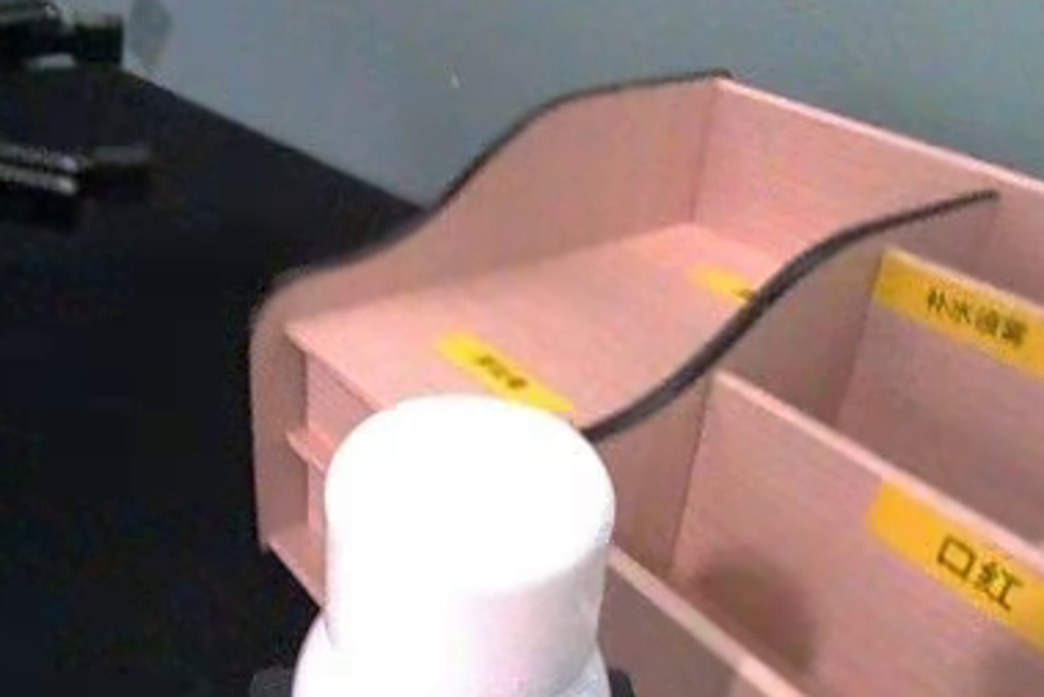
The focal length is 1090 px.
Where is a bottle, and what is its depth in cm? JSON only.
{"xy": [447, 684], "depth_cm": 11.9}
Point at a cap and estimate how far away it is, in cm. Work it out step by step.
Pixel: (466, 502)
Edge pixels: (326, 557), (604, 557)
Size in pixels = 604 - 326 = 278 px
True size ≈ 3.1 cm
Distance = focal length × true size / size in pixels = 1090 × 3.1 / 278 = 12.2 cm
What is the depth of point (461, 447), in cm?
12.4
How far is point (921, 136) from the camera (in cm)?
40.2
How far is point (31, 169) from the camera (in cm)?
34.3
